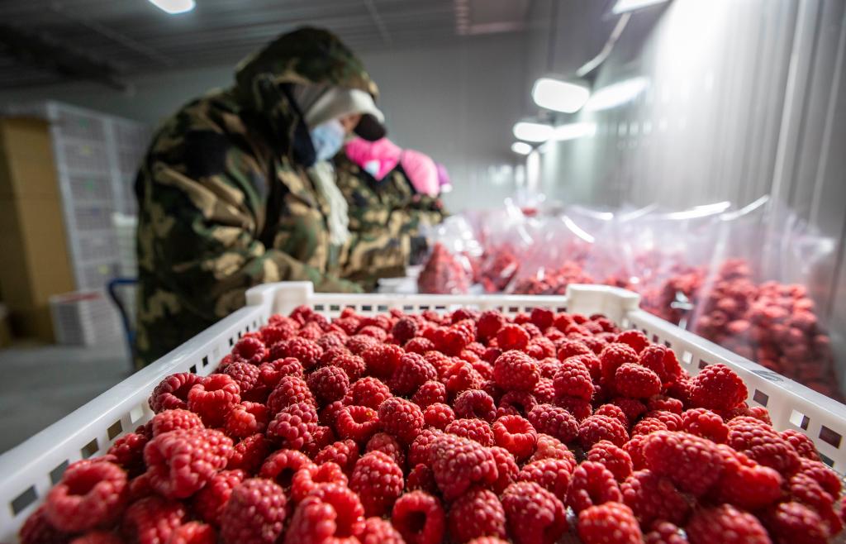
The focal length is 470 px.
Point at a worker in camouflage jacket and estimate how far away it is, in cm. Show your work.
Location: (254, 190)
Edges: (140, 363), (348, 50)
Span in pixels = sqrt((348 - 140)^2 + (363 - 50)^2) = 376 px
Real span ≈ 95.0 cm
Depth = focal length * real span / span in pixels = 470 * 95.0 / 376 = 118.8 cm
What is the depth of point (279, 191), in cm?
126.5
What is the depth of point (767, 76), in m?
1.19
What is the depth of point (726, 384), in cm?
59.7
